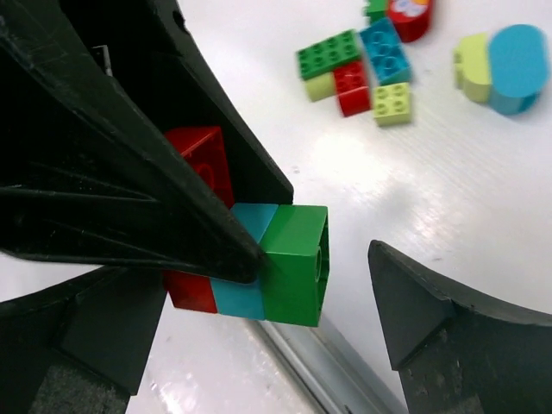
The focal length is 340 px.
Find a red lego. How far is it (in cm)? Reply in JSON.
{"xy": [351, 79], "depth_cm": 33.2}
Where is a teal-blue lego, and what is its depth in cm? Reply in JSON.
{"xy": [518, 51], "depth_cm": 26.2}
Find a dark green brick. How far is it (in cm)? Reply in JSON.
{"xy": [330, 53], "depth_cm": 33.8}
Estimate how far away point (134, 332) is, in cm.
11.1
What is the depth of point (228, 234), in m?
0.097
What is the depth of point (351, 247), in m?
0.323
